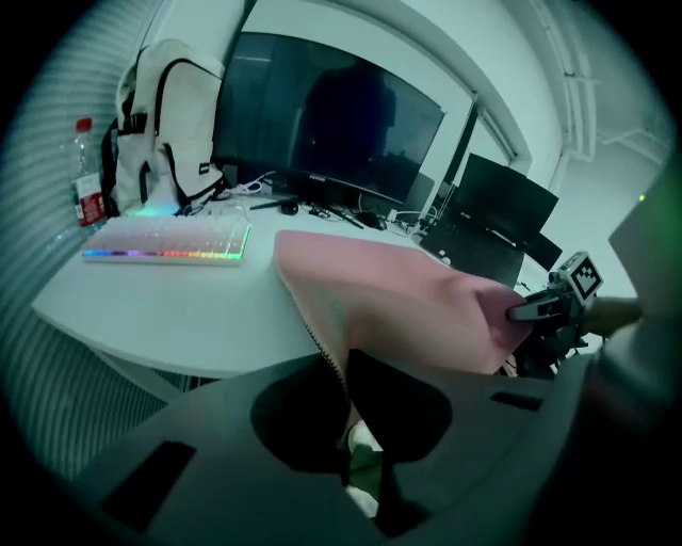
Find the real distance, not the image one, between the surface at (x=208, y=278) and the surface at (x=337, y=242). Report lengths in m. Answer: 0.24 m
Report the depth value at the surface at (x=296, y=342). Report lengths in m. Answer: 0.15 m
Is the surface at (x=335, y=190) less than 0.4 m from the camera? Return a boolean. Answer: False
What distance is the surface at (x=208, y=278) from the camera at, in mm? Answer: 169 mm
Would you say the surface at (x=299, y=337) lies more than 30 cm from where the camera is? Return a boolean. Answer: False
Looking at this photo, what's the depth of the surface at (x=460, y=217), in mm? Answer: 556 mm
